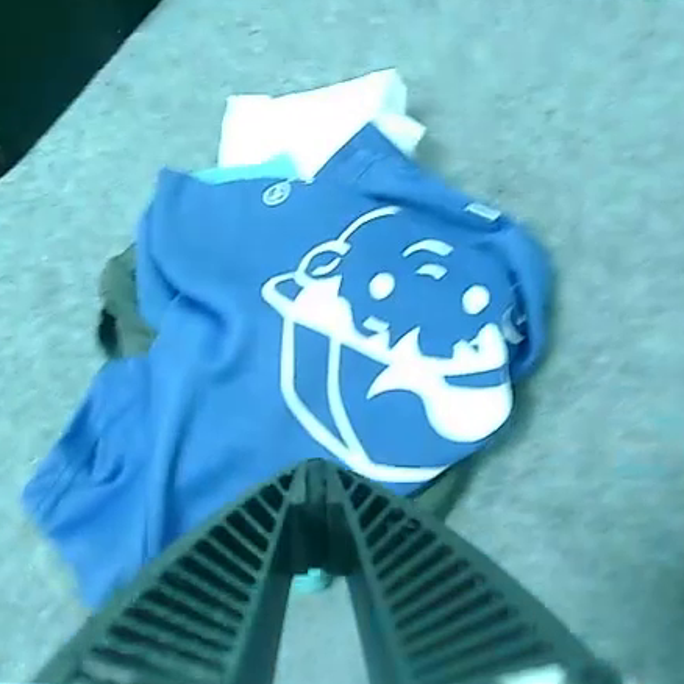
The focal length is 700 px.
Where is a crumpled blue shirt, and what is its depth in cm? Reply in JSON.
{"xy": [261, 328], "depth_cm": 30.7}
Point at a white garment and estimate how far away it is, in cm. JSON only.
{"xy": [306, 117], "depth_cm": 40.8}
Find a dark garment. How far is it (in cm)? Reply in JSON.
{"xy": [122, 311], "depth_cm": 35.8}
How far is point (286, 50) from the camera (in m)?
0.50
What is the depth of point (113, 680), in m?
0.08
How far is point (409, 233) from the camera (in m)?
0.33
